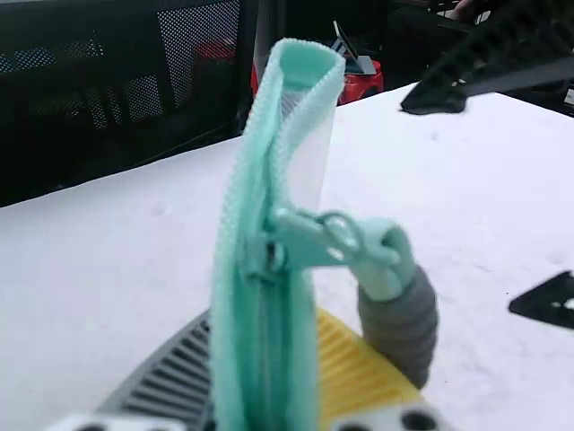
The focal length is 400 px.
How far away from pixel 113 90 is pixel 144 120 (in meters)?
0.070

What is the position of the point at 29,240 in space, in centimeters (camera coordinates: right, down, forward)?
(-25.0, 2.5, 39.5)

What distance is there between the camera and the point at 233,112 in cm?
69.8

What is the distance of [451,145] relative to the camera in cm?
52.7

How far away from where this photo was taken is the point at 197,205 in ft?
1.430

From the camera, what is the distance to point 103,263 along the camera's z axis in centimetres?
37.0

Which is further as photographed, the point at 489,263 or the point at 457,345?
the point at 489,263

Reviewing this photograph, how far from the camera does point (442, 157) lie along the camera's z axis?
19.75 inches

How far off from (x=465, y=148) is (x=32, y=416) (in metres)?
0.516

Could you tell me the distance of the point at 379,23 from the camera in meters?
1.619

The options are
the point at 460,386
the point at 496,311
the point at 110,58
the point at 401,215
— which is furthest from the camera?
the point at 110,58

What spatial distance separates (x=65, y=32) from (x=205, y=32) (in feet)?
0.599

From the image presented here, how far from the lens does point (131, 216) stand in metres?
0.422

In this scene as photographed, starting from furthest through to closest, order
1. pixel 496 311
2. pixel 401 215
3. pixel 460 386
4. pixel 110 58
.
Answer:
pixel 110 58
pixel 401 215
pixel 496 311
pixel 460 386

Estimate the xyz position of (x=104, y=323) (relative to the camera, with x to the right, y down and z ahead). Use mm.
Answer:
(-143, 85, 319)

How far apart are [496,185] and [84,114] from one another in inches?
20.92

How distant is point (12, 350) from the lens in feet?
0.987

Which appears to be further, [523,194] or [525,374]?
[523,194]

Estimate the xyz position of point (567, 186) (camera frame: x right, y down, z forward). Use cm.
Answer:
(31.0, -3.2, 44.8)

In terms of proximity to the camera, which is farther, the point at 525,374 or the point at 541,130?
the point at 541,130

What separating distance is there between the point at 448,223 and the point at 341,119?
24.6 cm

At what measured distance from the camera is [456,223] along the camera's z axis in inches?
15.88

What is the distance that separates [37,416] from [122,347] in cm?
6.5
